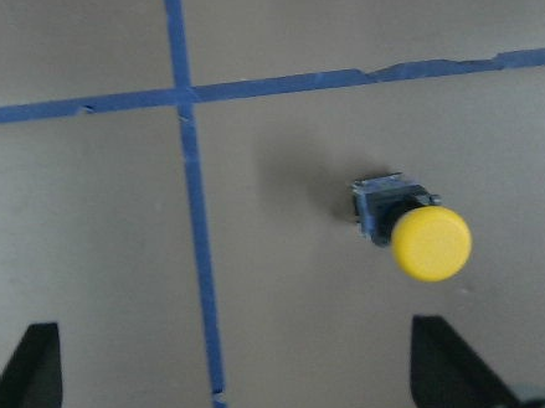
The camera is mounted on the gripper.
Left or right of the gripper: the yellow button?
Right

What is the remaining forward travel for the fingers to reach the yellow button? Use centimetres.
12.0 cm

